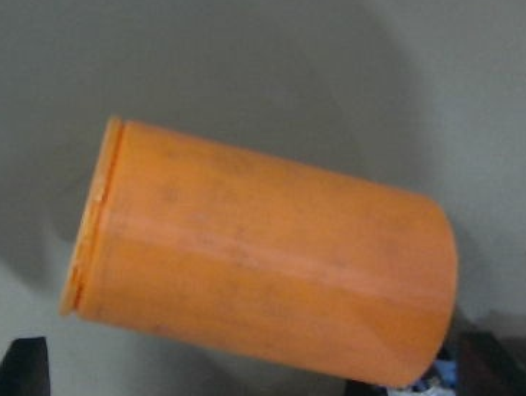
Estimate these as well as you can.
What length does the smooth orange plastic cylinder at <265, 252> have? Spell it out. three inches
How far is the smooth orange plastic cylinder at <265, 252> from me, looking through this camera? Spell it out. five inches
